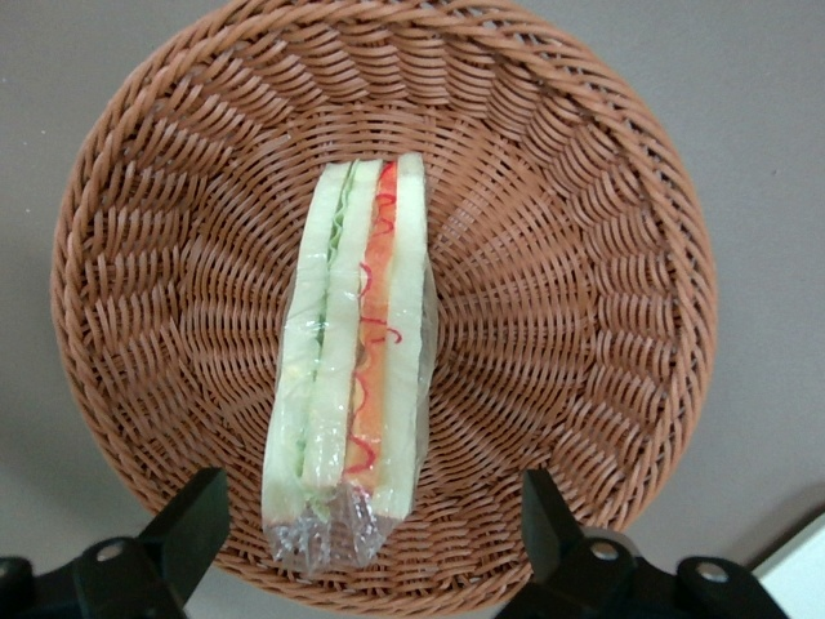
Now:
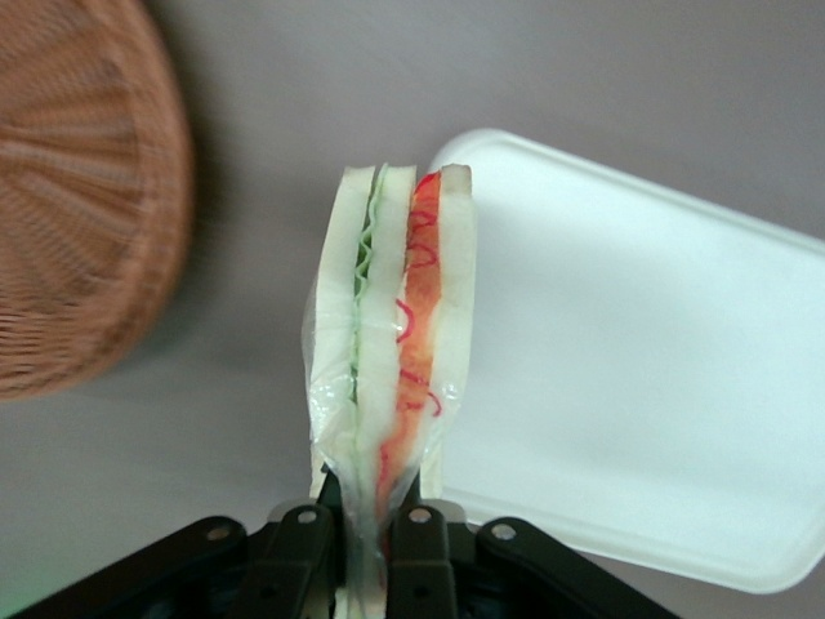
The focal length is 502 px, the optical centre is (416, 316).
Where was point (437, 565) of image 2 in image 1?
on the gripper
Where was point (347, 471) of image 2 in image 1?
moved
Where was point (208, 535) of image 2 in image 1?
on the gripper
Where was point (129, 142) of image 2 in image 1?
[556, 398]
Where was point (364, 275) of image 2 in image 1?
moved
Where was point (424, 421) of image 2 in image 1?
moved
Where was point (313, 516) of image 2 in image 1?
on the gripper
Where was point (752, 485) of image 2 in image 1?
out of view
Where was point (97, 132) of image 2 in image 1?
[529, 378]
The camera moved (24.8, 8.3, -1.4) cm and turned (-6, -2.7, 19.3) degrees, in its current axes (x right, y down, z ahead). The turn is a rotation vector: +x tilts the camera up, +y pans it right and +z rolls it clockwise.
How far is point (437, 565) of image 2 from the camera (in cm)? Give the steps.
Match in image 1: it moves with the camera, so can't triangulate
Depth ≈ 9.3 cm
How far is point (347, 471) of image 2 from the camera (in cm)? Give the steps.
Match in image 1: it moved, so can't triangulate
Depth ≈ 13.5 cm
